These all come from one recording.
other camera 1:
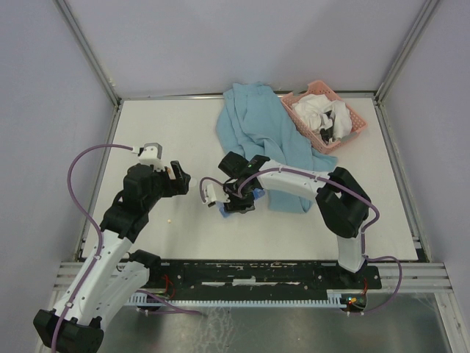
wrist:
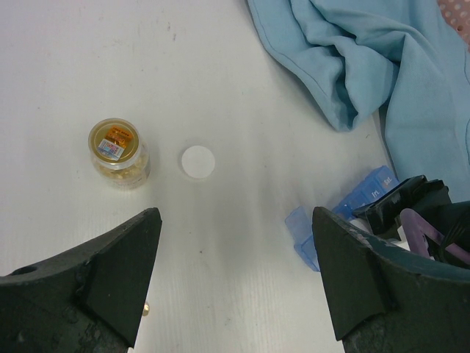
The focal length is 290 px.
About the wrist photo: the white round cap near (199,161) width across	3.9 cm
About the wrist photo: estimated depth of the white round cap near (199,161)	33.7 cm
